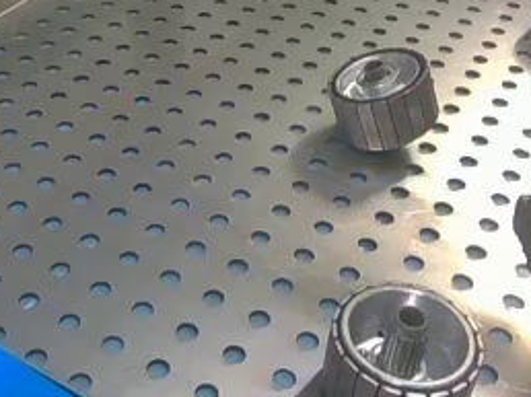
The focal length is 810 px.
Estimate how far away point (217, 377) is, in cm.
21.3
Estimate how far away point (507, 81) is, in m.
0.332
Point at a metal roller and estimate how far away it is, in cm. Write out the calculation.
Location: (402, 367)
Edges: (328, 348), (472, 384)
Size in the image = √((472 - 328)² + (384 - 348)²) = 148 px
Real size ≈ 3.4 cm
Depth = focal length · real size / size in the image = 810 · 3.4 / 148 = 18.6 cm
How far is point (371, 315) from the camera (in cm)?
20.4
